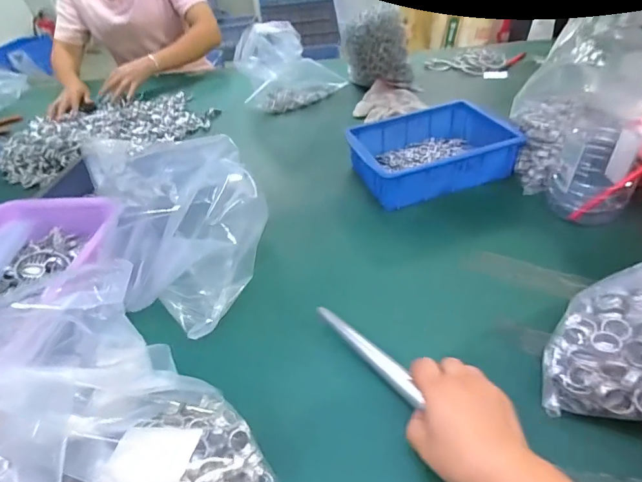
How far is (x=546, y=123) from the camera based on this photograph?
24.24 inches

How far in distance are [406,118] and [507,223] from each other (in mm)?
268

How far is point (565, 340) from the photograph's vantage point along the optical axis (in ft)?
1.252

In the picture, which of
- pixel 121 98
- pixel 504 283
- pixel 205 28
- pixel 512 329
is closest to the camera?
pixel 512 329

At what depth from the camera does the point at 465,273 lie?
0.532 meters

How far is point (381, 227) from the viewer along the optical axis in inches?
23.38

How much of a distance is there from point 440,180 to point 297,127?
0.416 meters

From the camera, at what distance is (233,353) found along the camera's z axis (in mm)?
455

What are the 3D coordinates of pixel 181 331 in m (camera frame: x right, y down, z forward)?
(-0.161, 0.105, 0.473)

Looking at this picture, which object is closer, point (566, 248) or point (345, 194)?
point (566, 248)

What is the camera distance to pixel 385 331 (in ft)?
1.545

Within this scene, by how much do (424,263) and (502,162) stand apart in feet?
0.758

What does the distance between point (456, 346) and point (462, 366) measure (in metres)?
0.094

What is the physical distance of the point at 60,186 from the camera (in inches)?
26.44

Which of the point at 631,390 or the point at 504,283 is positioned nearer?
the point at 631,390

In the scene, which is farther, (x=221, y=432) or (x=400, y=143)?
(x=400, y=143)

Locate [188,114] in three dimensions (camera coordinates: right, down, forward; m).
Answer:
(-0.317, -0.303, 0.974)

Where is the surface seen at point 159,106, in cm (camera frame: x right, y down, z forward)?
(-39.9, -33.2, 100.7)

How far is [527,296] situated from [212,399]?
0.376 meters

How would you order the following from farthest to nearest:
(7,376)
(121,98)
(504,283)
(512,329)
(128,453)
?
(121,98), (504,283), (512,329), (128,453), (7,376)

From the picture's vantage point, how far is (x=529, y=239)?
565 mm

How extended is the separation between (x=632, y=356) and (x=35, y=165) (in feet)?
3.369

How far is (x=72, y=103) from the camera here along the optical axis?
1055 millimetres
